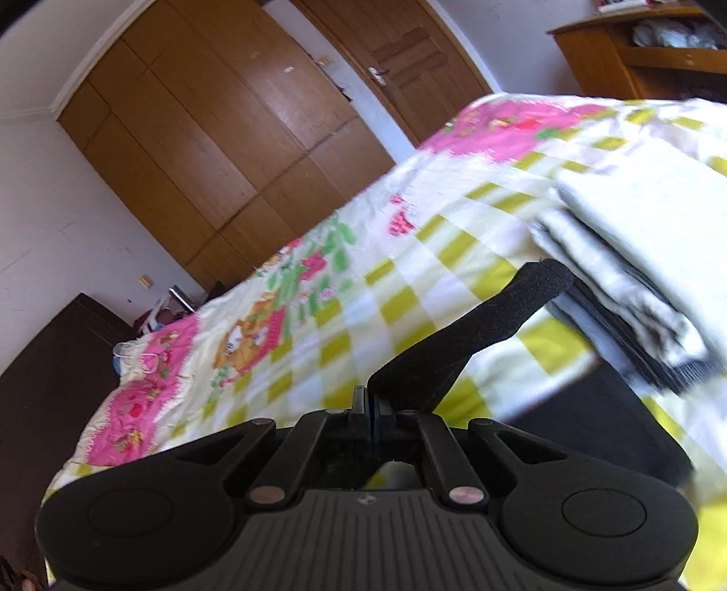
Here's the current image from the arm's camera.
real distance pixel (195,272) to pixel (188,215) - 0.4 m
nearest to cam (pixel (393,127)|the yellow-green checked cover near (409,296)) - The yellow-green checked cover near (409,296)
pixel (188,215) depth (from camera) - 2.1 m
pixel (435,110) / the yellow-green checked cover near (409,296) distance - 2.7 m
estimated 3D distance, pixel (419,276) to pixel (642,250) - 0.3 m
